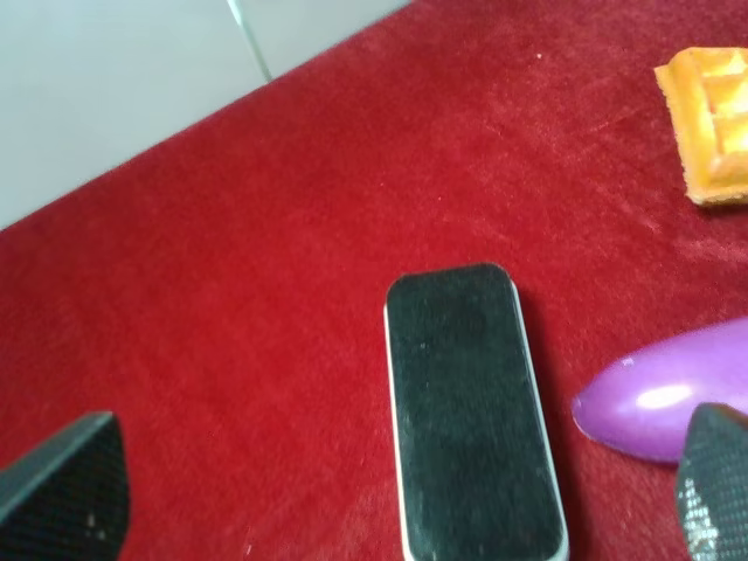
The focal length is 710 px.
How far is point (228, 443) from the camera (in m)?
0.344
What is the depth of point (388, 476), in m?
0.319
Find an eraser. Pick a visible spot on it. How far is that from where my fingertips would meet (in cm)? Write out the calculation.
Where the fingertips would meet: at (399, 453), depth ~ 12.4 cm
Eraser: at (472, 415), depth ~ 30.1 cm
Ahead = object depth - fingertip depth = 30.1 - 12.4 = 17.7 cm
Right of the fingertips ~ 3.6 cm
Down from the fingertips ~ 2.7 cm
Straight-line distance = sqrt(ahead**2 + right**2 + down**2) = sqrt(17.7**2 + 3.6**2 + 2.7**2) = 18.3 cm
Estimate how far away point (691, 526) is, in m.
0.120
